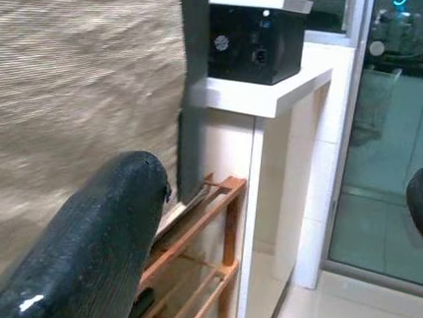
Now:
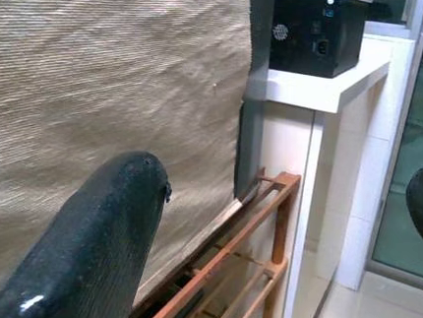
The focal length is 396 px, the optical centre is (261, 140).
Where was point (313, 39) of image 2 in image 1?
[252, 49]
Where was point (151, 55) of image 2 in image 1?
[79, 68]
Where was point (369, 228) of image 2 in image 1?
[323, 229]
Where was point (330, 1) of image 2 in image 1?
[265, 13]
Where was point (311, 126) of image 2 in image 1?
[252, 131]
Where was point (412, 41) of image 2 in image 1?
[353, 49]
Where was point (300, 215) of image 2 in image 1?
[247, 217]
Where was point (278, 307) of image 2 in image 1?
[232, 308]
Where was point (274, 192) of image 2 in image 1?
[221, 196]
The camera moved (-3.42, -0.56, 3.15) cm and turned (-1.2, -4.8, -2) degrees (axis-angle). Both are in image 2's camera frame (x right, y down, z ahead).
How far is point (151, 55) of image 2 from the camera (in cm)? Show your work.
In image 1: (79, 68)
Lens distortion: small
Without the rotation = (79, 68) rotated by (1.2, 4.8, 2) degrees = (120, 56)
Disparity in x = 120 - 151 = -31 px
Pixels from centre = 120 - 261 = -141 px
Depth = (focal length * move right - pixels from centre * move ahead) / disparity = (396 * (-3.42) - (-141) * 3.15) / (-31) = (-1354.32 - (-444.15)) / (-31) = -910.17 / (-31) = 29.4 cm
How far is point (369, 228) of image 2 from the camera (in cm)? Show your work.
In image 1: (323, 229)
Lens distortion: small
Without the rotation = (323, 229) rotated by (1.2, 4.8, 2) degrees = (354, 224)
Disparity in x = 354 - 369 = -15 px
Pixels from centre = 354 - 261 = 93 px
Depth = (focal length * move right - pixels from centre * move ahead) / disparity = (396 * (-3.42) - 93 * 3.15) / (-15) = (-1354.32 - 292.95) / (-15) = -1647.27 / (-15) = 109.8 cm
